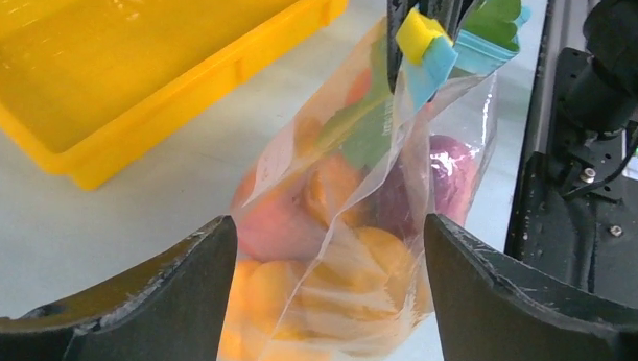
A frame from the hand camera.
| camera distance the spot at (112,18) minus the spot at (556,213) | 9.6 centimetres |
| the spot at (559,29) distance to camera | 53.7 centimetres |
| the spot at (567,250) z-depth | 37.4 centimetres |
